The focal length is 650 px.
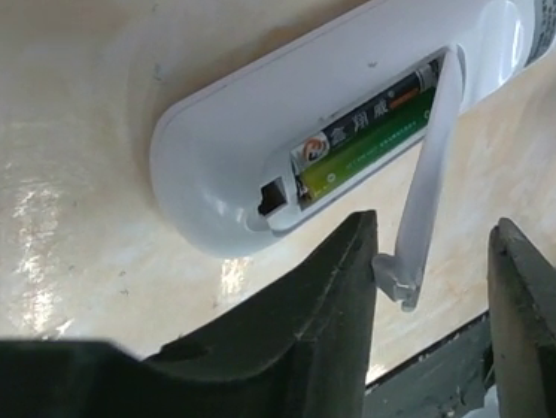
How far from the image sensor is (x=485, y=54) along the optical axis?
0.516 ft

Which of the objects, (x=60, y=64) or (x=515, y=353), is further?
(x=60, y=64)

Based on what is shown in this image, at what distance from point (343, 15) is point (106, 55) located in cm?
5.3

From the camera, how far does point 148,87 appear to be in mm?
134

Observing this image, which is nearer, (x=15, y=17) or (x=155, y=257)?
(x=15, y=17)

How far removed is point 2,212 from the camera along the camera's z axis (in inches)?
5.26

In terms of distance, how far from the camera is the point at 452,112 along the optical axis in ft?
0.504

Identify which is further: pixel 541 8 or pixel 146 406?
pixel 541 8

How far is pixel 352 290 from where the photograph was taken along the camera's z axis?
4.19 inches

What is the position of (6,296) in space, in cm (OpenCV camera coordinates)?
(-5.3, 1.7, 14.7)

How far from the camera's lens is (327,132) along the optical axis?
142 mm

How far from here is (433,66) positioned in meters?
0.150

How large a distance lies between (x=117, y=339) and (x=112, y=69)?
0.077 m

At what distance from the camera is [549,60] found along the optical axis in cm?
22.9

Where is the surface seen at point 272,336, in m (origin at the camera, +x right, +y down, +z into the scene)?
(0.000, 0.016, 0.083)

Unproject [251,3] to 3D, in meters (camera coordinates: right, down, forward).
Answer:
(-0.005, -0.042, 0.134)

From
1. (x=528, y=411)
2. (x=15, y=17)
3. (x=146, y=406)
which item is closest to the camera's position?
(x=146, y=406)

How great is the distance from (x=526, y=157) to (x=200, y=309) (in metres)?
0.159

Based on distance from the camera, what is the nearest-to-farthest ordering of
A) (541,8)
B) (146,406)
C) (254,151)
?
(146,406) < (254,151) < (541,8)

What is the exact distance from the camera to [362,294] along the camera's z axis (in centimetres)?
12.2

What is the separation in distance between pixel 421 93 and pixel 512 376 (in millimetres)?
76

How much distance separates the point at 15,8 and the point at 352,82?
0.064 m

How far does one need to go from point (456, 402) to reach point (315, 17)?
32.3 centimetres
